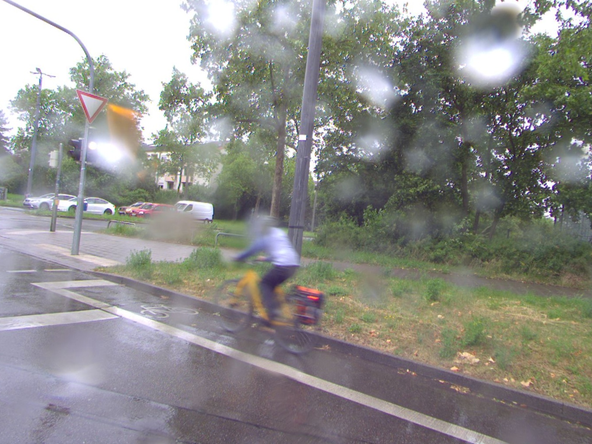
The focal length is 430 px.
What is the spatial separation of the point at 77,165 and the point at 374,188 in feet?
177

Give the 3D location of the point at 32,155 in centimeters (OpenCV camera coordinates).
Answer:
(-2193, -538, 3725)

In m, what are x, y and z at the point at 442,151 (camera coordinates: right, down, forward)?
(5.62, -2.60, 16.43)

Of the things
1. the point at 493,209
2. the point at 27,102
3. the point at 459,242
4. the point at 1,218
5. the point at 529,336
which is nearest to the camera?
the point at 529,336

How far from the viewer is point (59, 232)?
1727 centimetres

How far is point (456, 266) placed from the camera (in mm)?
14429

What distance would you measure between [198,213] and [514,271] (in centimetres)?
3849

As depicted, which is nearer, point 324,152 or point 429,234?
point 429,234

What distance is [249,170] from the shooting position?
5882 cm

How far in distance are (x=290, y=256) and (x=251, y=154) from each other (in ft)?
207

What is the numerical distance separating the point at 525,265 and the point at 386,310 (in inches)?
339

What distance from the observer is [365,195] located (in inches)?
1175

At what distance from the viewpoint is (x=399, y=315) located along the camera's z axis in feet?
22.4

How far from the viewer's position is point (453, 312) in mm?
7053

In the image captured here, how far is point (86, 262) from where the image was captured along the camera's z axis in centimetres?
1046

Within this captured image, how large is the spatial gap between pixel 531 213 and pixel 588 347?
12.0 meters

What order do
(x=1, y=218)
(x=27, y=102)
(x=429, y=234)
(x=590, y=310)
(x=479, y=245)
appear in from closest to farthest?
1. (x=590, y=310)
2. (x=479, y=245)
3. (x=429, y=234)
4. (x=1, y=218)
5. (x=27, y=102)

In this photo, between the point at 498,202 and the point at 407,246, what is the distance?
765 centimetres

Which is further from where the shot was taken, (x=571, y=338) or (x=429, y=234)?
(x=429, y=234)

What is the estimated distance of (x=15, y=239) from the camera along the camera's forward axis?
13311 millimetres

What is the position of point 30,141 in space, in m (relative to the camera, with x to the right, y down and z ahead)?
(-24.16, -7.06, 40.77)

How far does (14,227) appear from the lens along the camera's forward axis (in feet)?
54.3

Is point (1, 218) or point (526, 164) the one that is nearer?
point (526, 164)
